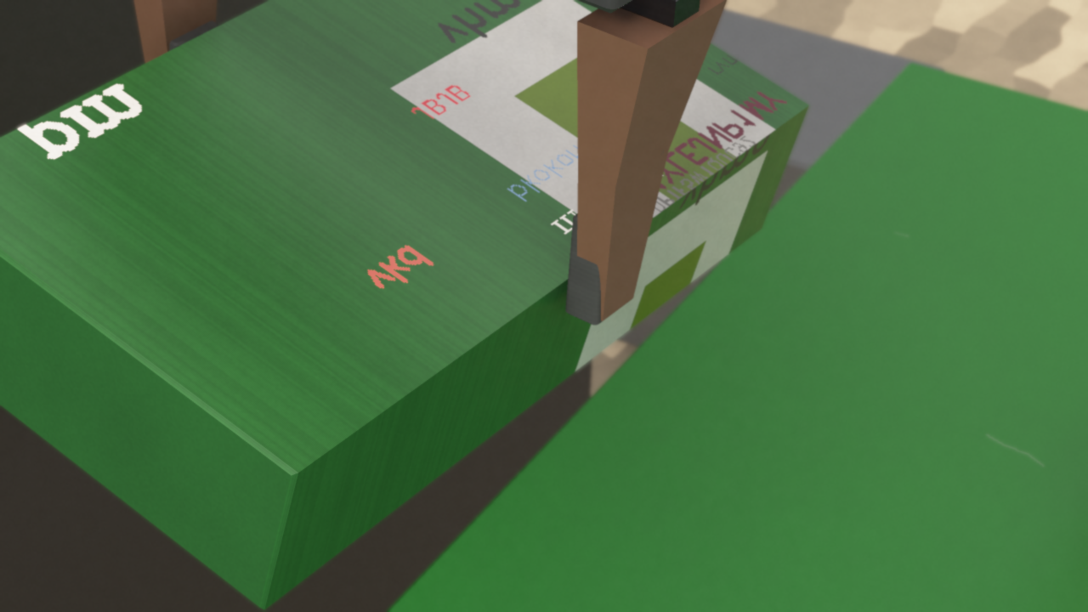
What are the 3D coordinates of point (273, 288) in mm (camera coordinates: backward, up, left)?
(-454, 3, 50)

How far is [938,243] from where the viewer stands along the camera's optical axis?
3.203ft

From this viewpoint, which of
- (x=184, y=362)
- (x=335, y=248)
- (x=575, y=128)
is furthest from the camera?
(x=575, y=128)

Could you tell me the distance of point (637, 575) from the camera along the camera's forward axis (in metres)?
0.802

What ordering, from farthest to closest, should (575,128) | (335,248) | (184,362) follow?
1. (575,128)
2. (335,248)
3. (184,362)

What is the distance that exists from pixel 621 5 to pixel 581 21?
1.3cm

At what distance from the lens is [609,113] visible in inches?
17.52

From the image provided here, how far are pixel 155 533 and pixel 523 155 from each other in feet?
1.612

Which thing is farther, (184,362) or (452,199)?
(452,199)

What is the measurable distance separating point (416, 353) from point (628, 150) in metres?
0.053

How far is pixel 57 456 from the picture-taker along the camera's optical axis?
34.64 inches

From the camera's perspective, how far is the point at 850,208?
99.7cm

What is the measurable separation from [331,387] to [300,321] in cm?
1.7

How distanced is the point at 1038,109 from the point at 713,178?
0.587 meters

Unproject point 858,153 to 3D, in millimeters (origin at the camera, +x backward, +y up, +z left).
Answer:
(-1034, 64, -131)

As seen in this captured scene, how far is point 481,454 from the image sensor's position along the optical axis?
1209mm

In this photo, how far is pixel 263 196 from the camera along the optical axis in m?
0.473

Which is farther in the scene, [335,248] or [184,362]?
[335,248]

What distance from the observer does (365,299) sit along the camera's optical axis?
45.8 centimetres

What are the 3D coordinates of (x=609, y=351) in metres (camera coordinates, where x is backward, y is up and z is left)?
(-2.549, -0.047, -0.068)

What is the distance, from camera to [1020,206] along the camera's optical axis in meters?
1.002

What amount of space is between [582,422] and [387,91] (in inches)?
14.82
